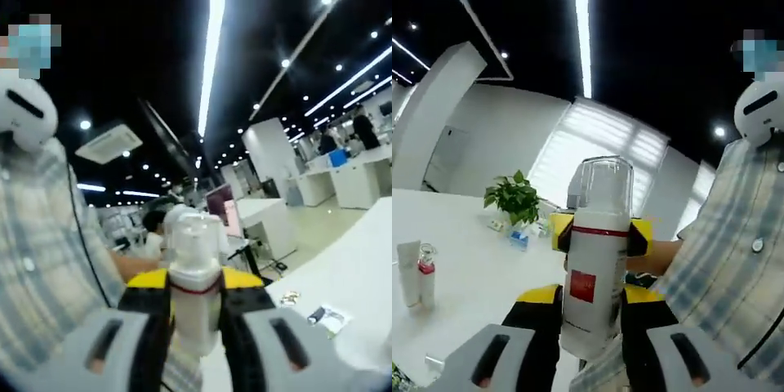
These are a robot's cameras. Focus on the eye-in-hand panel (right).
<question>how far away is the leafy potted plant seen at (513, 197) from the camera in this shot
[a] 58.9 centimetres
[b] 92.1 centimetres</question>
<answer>[b]</answer>
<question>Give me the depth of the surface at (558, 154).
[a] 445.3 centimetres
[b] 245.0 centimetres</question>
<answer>[b]</answer>
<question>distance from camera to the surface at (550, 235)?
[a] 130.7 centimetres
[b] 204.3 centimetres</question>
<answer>[a]</answer>
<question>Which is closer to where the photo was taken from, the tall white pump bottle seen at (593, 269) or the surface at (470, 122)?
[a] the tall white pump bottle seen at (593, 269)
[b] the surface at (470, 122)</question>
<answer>[a]</answer>
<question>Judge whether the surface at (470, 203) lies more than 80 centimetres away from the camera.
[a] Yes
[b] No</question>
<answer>[a]</answer>
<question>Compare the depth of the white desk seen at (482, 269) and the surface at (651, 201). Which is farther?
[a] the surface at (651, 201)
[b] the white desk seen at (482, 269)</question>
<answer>[a]</answer>
